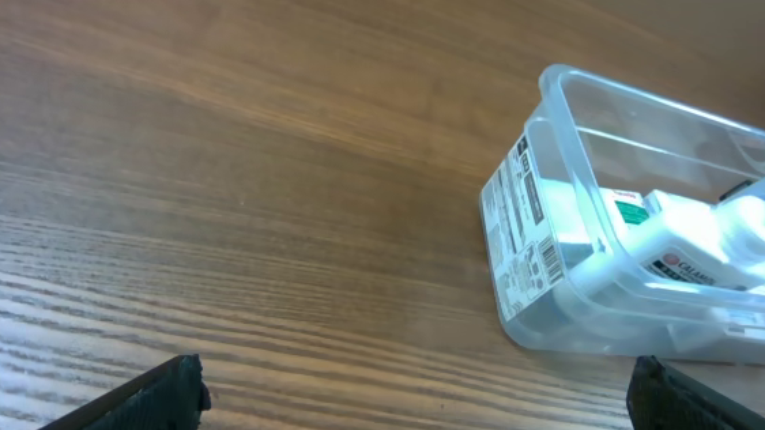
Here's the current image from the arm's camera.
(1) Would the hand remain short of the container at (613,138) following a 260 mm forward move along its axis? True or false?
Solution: false
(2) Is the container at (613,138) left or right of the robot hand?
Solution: right
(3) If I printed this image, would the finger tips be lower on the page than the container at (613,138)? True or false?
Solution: true
